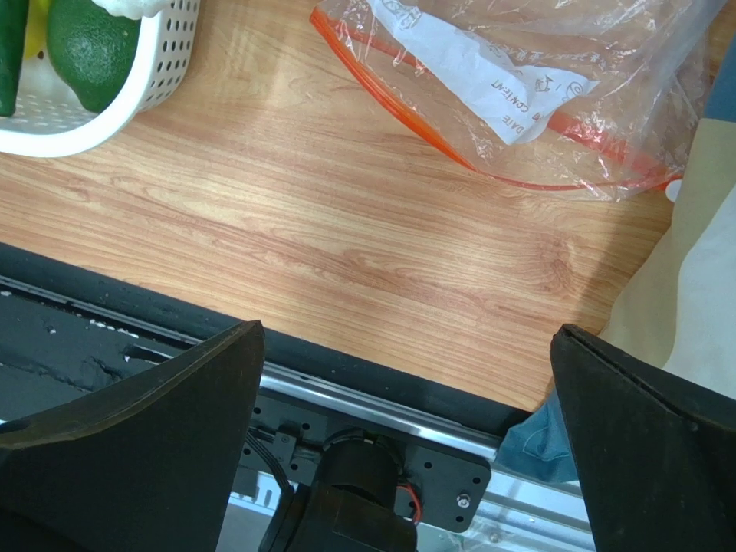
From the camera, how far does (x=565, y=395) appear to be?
13.1cm

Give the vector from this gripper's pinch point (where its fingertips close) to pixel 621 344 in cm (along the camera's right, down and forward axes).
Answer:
(13.6, 2.3, 12.7)

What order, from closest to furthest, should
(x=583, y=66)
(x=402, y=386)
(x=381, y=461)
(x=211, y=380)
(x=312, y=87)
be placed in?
(x=211, y=380) < (x=583, y=66) < (x=312, y=87) < (x=381, y=461) < (x=402, y=386)

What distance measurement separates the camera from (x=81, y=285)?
0.401 metres

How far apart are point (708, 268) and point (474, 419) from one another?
0.226 metres

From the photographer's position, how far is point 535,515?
0.395m

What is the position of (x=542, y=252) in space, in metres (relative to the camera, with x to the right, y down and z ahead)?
(0.122, -0.016, 0.335)

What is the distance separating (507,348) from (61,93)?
13.51 inches

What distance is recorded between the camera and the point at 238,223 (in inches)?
14.30

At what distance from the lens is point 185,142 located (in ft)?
1.155

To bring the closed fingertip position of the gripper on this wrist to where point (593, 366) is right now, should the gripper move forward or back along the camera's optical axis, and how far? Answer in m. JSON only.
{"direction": "back", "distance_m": 0.039}

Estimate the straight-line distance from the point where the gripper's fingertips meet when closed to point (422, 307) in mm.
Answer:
213

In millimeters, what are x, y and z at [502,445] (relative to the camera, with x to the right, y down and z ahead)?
(106, 133, 379)

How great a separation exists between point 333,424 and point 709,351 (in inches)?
10.70

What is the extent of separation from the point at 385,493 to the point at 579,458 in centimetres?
24.4

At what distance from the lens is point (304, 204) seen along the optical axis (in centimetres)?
35.1

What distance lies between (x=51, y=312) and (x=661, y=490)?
1.448ft

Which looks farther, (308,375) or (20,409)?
(20,409)

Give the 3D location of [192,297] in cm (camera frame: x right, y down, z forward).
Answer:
(-13.2, 1.6, 38.6)

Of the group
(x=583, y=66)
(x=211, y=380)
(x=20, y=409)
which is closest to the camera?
(x=211, y=380)

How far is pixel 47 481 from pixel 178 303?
1.131 feet

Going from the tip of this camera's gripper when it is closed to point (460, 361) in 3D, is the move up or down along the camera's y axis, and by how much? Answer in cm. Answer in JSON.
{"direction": "down", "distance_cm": 4.8}

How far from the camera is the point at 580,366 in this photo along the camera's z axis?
11.9 cm

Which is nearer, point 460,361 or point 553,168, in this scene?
point 553,168

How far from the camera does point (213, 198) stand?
361mm

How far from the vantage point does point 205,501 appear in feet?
0.362

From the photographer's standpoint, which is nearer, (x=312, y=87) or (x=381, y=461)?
(x=312, y=87)
